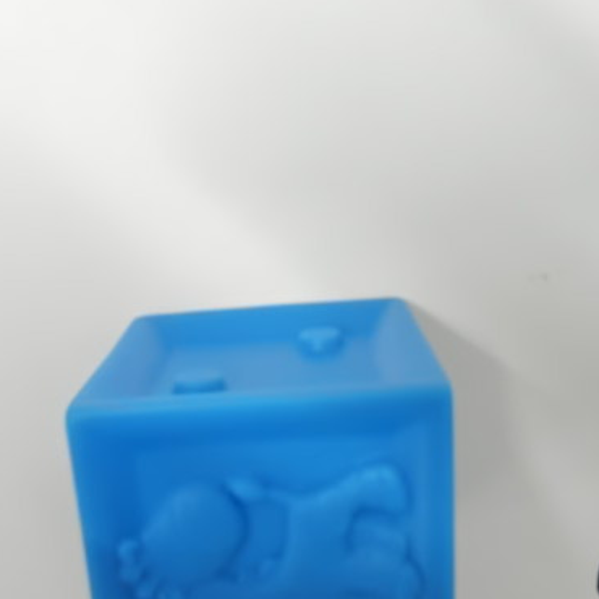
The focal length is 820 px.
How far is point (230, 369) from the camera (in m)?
0.134
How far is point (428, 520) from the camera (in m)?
0.116
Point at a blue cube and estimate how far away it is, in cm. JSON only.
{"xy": [263, 450], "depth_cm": 11.6}
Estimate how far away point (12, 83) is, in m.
0.146
